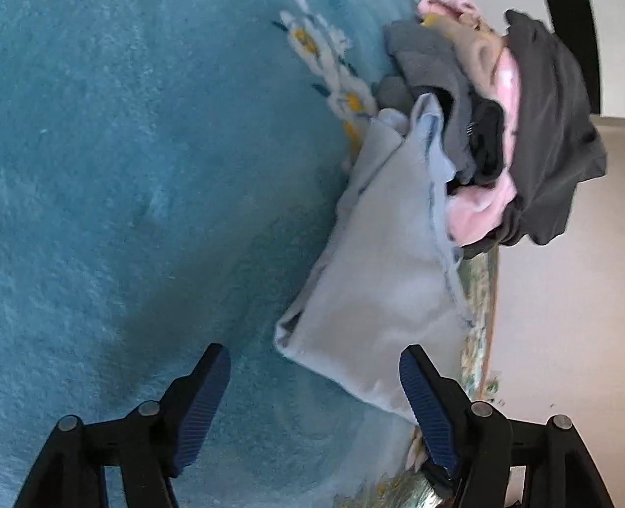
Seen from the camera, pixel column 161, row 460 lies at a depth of 5 cm.
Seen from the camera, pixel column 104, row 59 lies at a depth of 8 cm.
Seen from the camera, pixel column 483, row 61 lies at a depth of 25 cm.
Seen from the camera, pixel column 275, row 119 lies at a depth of 15 cm.
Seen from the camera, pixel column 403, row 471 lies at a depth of 31 cm.
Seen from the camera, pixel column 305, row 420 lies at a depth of 16 cm.
